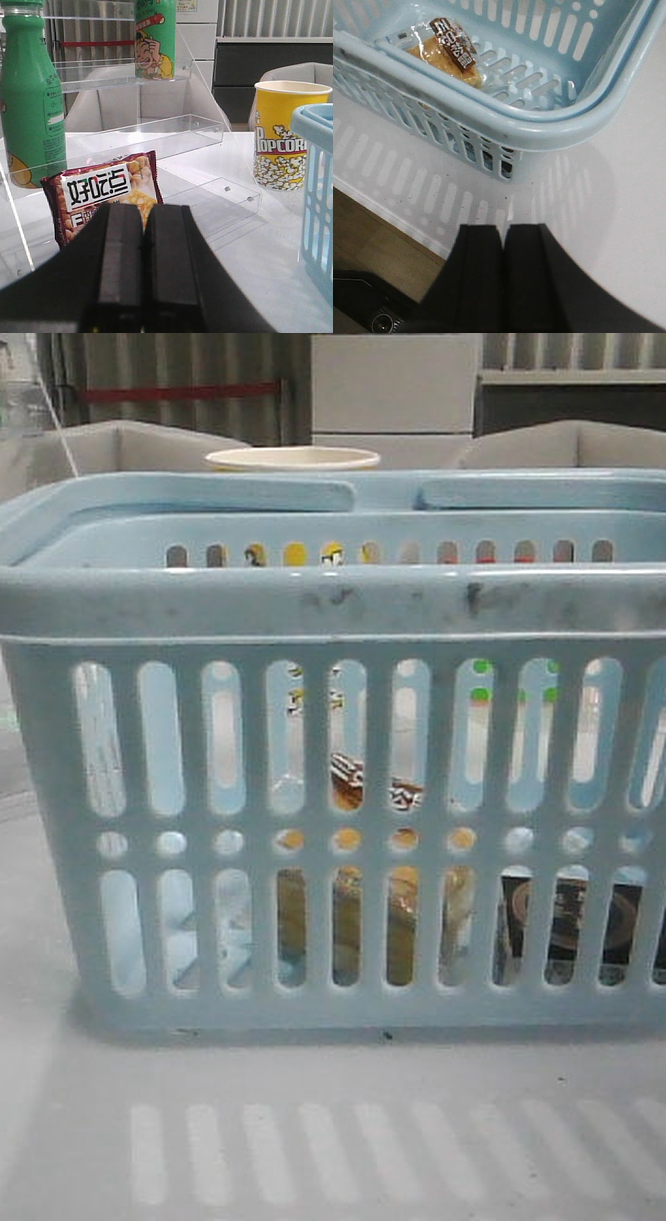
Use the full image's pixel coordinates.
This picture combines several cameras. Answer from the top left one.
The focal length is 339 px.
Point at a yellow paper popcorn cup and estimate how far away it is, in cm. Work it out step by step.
Pixel: (280, 131)
Edge pixels: (286, 189), (294, 81)
Size in pixels = √((294 - 286)² + (189 - 81)²) = 108 px
Physical size ≈ 19.7 cm
Distance = focal length × physical size / size in pixels = 339 × 19.7 / 108 = 61.8 cm
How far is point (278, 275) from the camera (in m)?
0.399
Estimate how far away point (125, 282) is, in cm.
7.6
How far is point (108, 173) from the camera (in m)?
0.374
